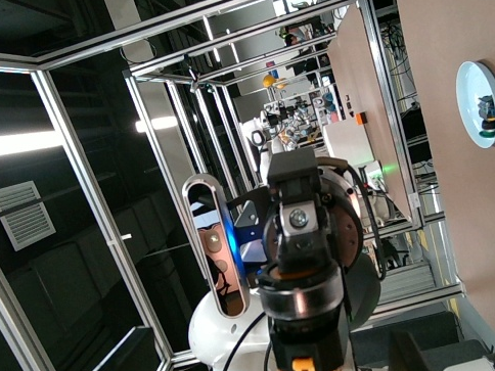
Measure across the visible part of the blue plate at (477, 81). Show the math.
True span ≈ 17.9 cm
Edge pixels: (472, 61), (485, 147)
Span in the image = √((485 - 472)² + (147 - 61)²) = 87 px
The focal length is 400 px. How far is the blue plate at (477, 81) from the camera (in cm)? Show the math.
Distance from the camera = focal length × true span / span in the image = 400 × 17.9 / 87 = 82.3 cm
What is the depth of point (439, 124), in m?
1.17
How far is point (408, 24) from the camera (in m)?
1.19
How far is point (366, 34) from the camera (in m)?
1.92
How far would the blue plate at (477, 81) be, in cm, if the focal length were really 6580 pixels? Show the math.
Distance from the camera = focal length × true span / span in the image = 6580 × 17.9 / 87 = 1353.8 cm
